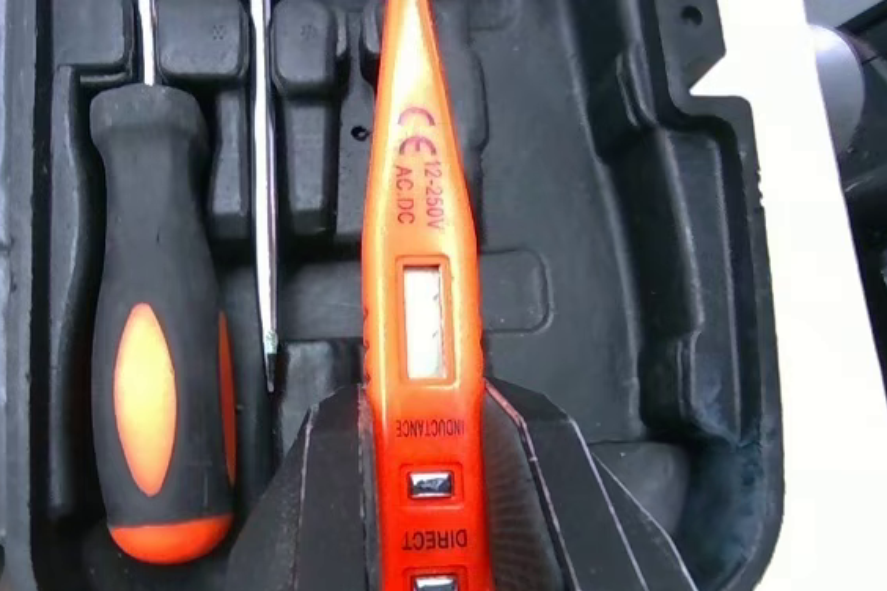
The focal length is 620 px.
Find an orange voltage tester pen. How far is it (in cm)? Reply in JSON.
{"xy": [419, 282], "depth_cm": 9.3}
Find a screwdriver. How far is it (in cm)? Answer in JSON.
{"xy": [161, 409], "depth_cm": 10.5}
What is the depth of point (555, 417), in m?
0.079
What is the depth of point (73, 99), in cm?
11.1
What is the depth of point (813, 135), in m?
0.137
